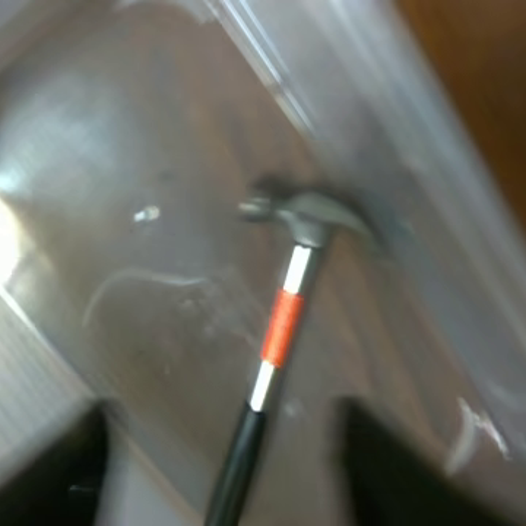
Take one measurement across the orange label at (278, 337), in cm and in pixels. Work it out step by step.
Physical size ≈ 3.7 cm
Endpoints: (271, 362), (292, 293)
Size in the image = √((292 − 271)² + (362 − 293)²) = 72 px
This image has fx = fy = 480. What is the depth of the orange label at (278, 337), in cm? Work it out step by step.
Distance = focal length × physical size ÷ size in the image = 480 × 3.7 ÷ 72 = 24.7 cm
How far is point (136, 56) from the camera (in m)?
0.203
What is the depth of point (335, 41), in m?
0.201
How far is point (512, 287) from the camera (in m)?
0.225
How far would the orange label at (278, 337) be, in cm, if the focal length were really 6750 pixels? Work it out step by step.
Distance = focal length × physical size ÷ size in the image = 6750 × 3.7 ÷ 72 = 346.9 cm
